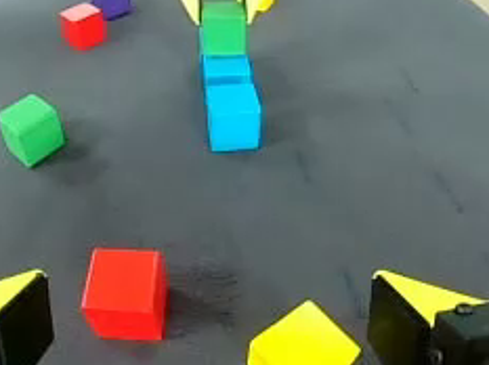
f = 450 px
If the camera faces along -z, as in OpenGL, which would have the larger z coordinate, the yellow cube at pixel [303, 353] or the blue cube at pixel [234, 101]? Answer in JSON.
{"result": "the yellow cube"}
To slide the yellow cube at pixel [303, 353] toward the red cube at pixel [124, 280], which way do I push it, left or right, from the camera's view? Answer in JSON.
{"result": "left"}
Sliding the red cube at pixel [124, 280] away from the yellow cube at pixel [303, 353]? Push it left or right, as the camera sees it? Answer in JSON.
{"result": "left"}
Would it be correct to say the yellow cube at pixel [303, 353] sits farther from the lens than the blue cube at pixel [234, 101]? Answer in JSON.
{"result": "no"}
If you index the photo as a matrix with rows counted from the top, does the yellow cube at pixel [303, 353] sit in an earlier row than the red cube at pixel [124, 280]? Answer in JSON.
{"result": "no"}
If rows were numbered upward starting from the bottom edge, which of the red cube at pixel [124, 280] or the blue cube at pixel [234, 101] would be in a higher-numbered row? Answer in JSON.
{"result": "the blue cube"}
